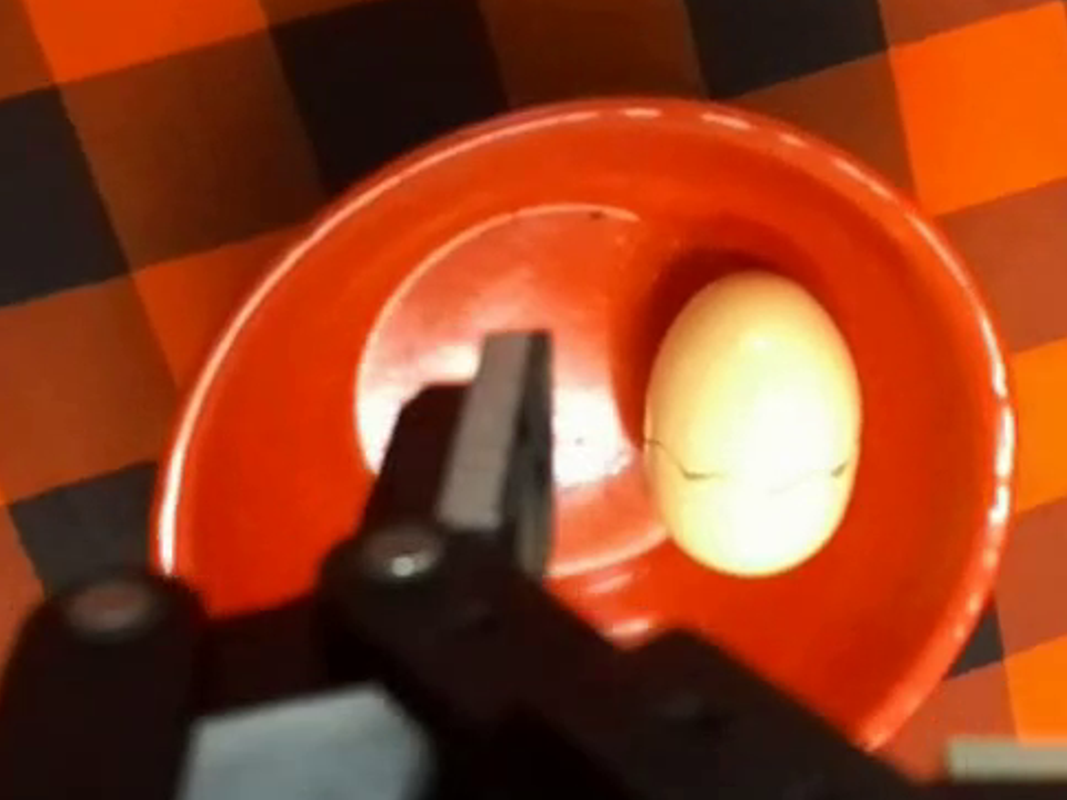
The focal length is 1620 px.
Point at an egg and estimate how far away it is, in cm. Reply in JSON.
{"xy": [752, 446], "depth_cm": 31.9}
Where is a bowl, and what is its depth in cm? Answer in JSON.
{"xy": [920, 446], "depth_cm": 33.6}
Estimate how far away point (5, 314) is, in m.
0.322
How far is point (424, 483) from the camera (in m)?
0.131
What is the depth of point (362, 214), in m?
0.279
